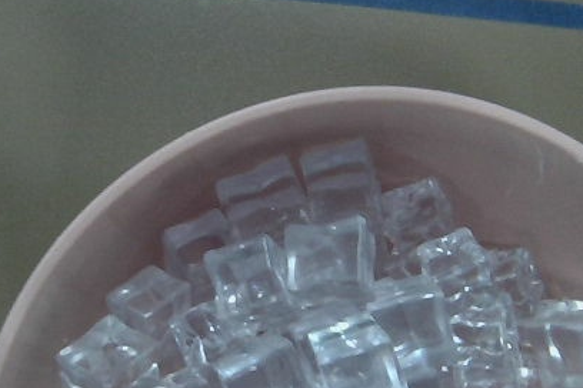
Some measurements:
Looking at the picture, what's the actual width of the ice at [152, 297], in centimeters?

Looks like 2.1 cm.

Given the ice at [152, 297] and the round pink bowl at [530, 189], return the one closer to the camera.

The round pink bowl is closer to the camera.

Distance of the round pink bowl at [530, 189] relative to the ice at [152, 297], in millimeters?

Somewhere around 118 mm.

